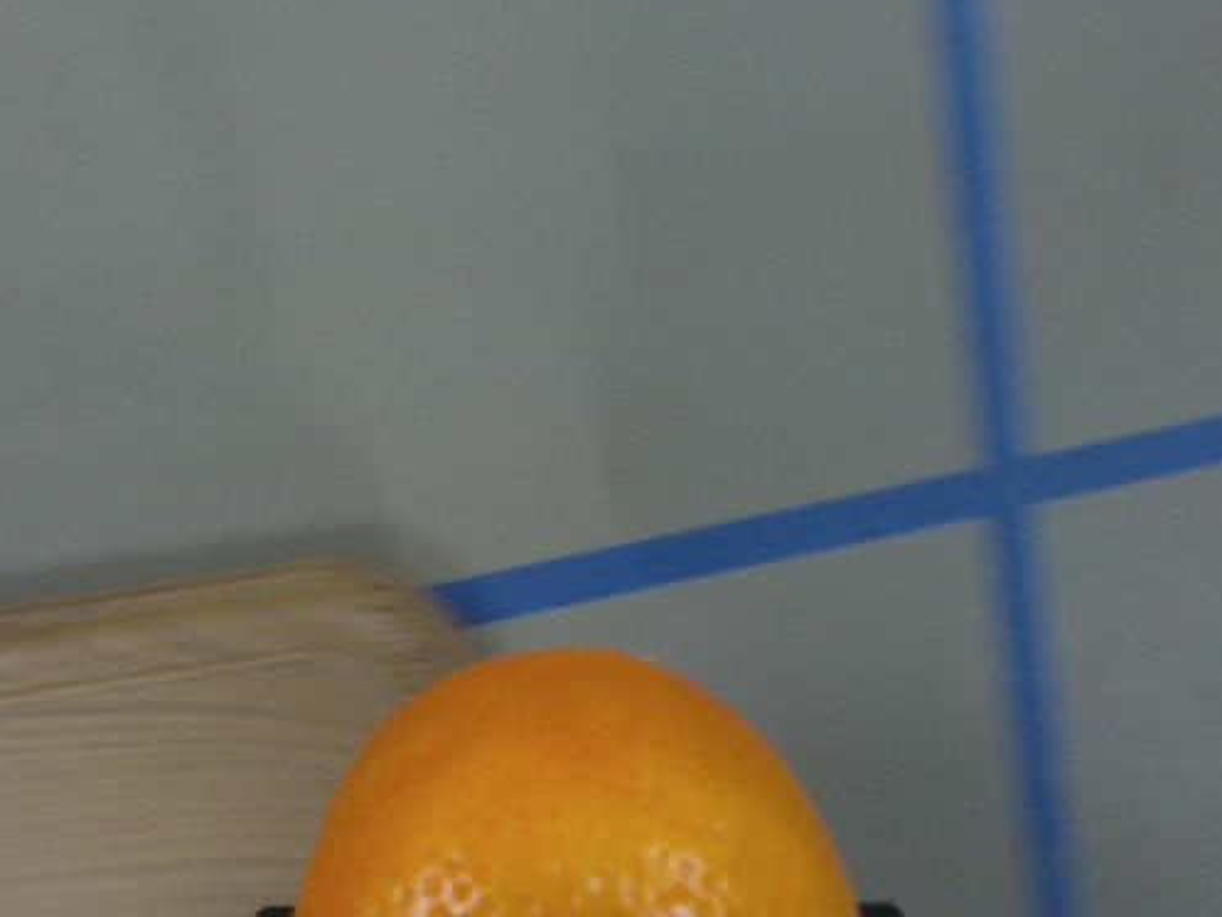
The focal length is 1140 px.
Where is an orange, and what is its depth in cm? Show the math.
Location: (554, 783)
Edges: (342, 783), (797, 783)
Size in the image = 797 - 342 = 455 px
Actual size ≈ 6.1 cm
Distance from the camera = focal length * actual size / size in the image = 1140 * 6.1 / 455 = 15.3 cm
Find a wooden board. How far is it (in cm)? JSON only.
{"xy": [138, 751], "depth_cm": 22.3}
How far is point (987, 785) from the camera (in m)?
0.251
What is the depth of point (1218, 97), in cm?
24.8
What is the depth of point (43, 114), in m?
0.225
